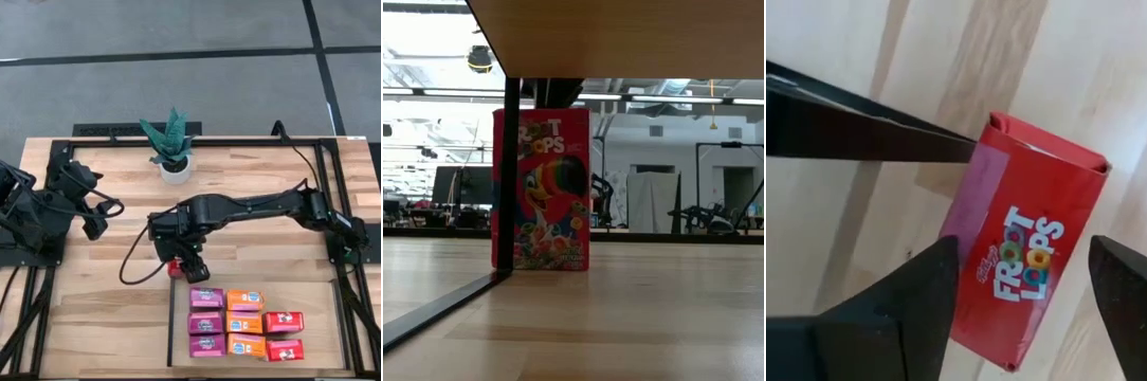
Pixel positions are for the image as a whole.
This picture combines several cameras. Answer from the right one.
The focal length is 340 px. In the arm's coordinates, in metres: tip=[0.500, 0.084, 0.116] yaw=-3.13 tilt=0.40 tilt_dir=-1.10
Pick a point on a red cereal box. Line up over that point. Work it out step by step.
Red cereal box: at (1028, 269)
Where the gripper would land: (1026, 250)
Error right in the picture: about 0.001 m
Error up in the picture: about -0.005 m
Picture right, in the arm's axes = (cos(yaw), sin(yaw)) = (cos(-3.13), sin(-3.13)) = (-1.000, -0.012)
Picture up, in the arm's axes = (-sin(yaw), cos(yaw)) = (0.012, -1.000)
Move = error right * picture right + error up * picture up = 0.001 * (-1.000, -0.012) + (-0.005) * (0.012, -1.000) = (-0.001, 0.005) m
Goal = tip + move = (0.500, 0.084) + (-0.001, 0.005) = (0.499, 0.089) m
Length of the move = sqrt((-0.001)^2 + 0.005^2) = 0.005 m
Lined up before the move (within 0.02 m)? 0.005 < 0.02, so yes
